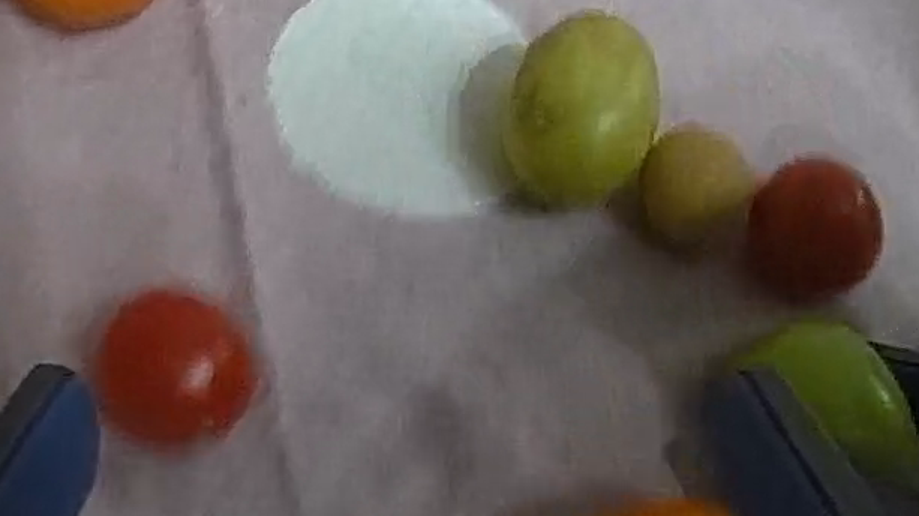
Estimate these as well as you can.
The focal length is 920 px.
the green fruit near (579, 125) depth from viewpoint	18.6 centimetres.
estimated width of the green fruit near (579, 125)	3.3 centimetres.
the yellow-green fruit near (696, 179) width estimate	2.6 centimetres.
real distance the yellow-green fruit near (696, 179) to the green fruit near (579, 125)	2.9 centimetres.
